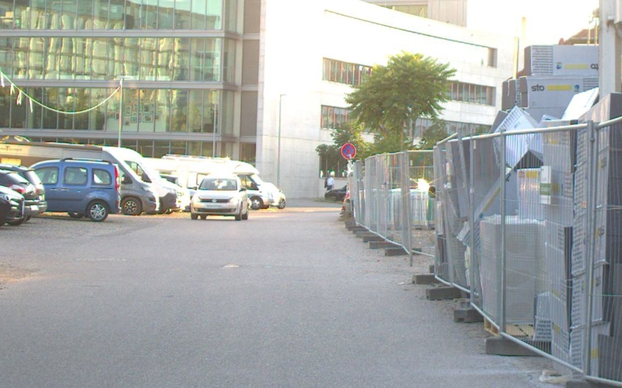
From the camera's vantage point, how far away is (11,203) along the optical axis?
147 feet

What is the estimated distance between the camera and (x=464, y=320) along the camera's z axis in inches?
875

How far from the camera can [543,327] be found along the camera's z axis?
17680 millimetres

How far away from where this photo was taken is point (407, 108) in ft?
231

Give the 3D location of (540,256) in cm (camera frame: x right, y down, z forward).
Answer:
(217, 58, 1771)

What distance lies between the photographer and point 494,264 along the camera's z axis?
19.6 meters

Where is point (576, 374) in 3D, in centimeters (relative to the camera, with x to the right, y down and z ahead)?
(207, 140, 1466)

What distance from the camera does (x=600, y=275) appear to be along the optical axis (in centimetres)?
1353

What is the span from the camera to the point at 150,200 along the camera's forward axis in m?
70.1

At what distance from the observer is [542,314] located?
58.1 feet

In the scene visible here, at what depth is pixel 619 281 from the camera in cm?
1288
